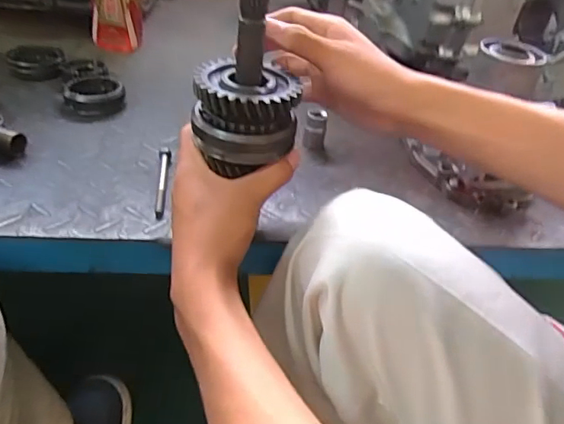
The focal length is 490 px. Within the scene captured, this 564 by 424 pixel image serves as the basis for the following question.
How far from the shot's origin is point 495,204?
1.652 ft

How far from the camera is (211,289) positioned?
1.040 ft

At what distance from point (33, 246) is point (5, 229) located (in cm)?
2.6

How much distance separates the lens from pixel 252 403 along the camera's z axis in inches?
10.04

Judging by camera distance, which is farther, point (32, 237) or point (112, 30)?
point (112, 30)

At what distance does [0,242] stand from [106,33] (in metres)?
0.451

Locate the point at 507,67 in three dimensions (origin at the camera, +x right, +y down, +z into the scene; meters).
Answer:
(0.213, -0.137, 0.467)

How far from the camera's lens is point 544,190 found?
37.6 cm

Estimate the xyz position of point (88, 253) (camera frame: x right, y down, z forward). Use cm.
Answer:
(-16.0, 3.4, 40.8)

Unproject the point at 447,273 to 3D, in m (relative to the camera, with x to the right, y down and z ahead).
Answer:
(0.104, 0.039, 0.310)

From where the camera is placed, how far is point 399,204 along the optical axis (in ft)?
1.141

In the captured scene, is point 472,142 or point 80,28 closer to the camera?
point 472,142

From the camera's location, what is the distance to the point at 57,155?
49.8 cm

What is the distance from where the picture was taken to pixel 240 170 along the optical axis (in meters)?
0.370

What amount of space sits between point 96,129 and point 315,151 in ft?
0.800

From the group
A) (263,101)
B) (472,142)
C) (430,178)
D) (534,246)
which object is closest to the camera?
(263,101)

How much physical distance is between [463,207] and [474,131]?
129 millimetres

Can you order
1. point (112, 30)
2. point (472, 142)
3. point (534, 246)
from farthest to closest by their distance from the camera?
1. point (112, 30)
2. point (534, 246)
3. point (472, 142)

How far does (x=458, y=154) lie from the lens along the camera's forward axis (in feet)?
1.310

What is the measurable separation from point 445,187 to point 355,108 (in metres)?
0.173

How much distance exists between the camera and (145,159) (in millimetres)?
505

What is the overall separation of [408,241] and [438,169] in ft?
0.722
